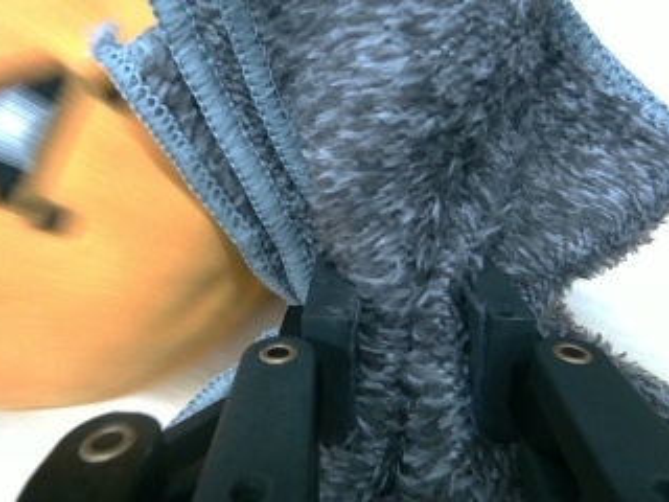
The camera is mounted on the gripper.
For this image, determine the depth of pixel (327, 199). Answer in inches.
Roughly 3.1 inches
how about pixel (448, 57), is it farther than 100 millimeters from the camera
No
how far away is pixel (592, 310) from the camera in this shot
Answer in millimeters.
Roughly 157 millimeters
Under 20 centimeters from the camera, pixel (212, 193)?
Yes
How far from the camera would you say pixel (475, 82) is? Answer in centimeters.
Roughly 7.7 centimeters
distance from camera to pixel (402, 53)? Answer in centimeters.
Roughly 7.5 centimeters
